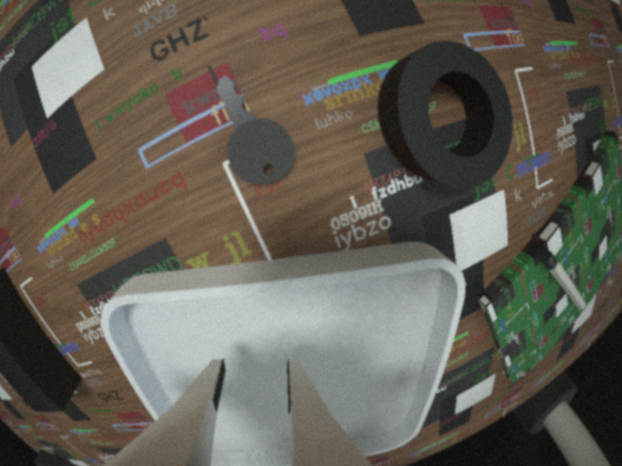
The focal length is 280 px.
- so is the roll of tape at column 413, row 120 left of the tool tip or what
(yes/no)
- No
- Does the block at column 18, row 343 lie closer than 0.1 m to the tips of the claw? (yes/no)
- No
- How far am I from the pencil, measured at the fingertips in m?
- About 0.183 m
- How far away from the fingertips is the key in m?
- About 0.085 m
